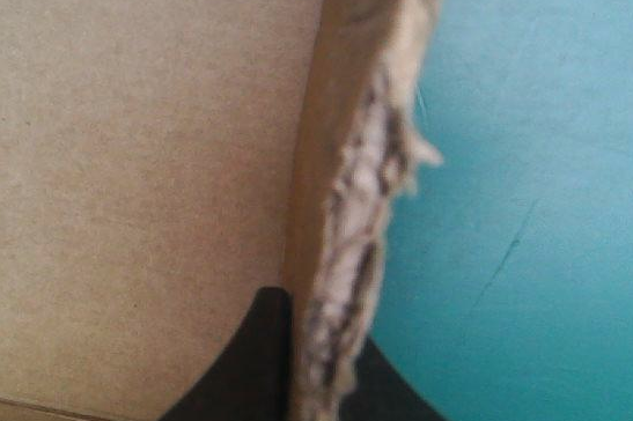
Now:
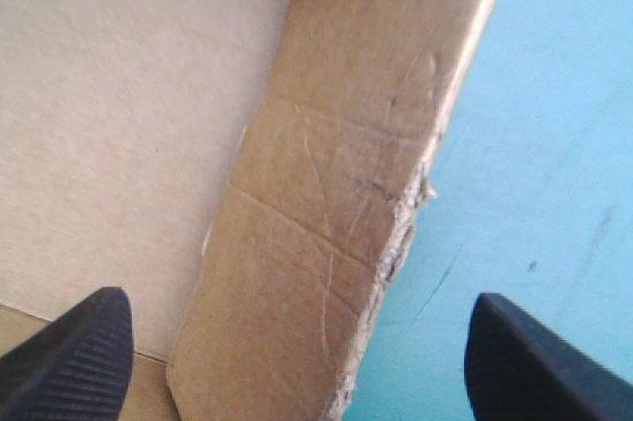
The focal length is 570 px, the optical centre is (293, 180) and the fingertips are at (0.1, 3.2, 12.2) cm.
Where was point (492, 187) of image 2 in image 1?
[577, 117]
